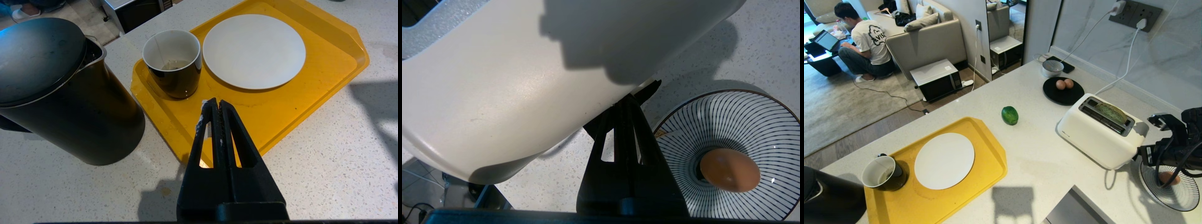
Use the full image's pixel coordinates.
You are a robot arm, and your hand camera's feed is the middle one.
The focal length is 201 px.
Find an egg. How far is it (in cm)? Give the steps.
Location: (730, 169)
Opposite edges: (723, 189), (736, 151)
Size in pixels = sqrt((736 - 723)^2 + (189 - 151)^2) = 40 px
True size ≈ 4.0 cm
Distance = focal length * true size / size in pixels = 201 * 4.0 / 40 = 20.1 cm
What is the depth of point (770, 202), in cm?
22.8
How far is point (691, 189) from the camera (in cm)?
23.0
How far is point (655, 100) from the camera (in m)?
0.219
